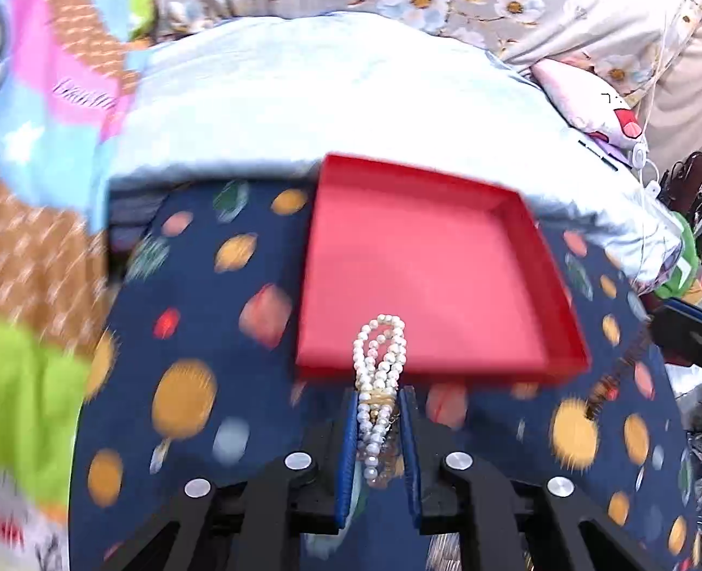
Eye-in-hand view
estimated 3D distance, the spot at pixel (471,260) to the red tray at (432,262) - 5 cm
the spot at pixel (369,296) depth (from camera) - 29 cm
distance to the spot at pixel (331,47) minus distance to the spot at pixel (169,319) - 41 cm
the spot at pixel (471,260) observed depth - 35 cm
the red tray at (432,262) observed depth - 33 cm
